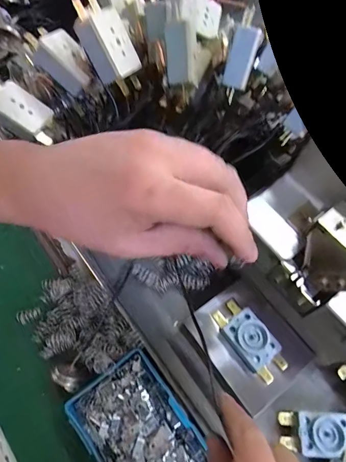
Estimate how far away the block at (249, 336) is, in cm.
24.3
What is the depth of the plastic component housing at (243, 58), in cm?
23.0
